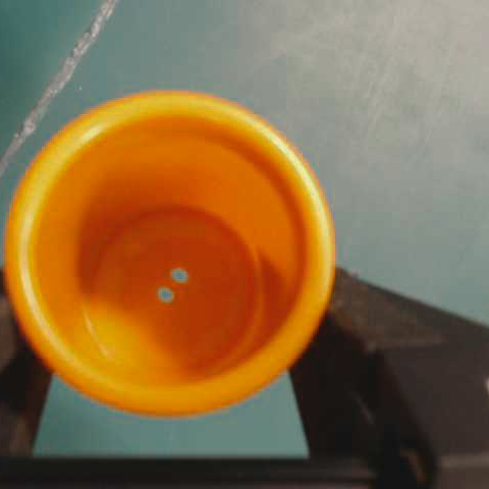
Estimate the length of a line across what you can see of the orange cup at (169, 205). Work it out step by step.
Physical size ≈ 5.5 cm
Opposite edges: (169, 92), (169, 415)
Size in pixels = 415 − 92 = 323 px
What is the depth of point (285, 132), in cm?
29.2
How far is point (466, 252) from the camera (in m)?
0.288
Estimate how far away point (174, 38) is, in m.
0.295
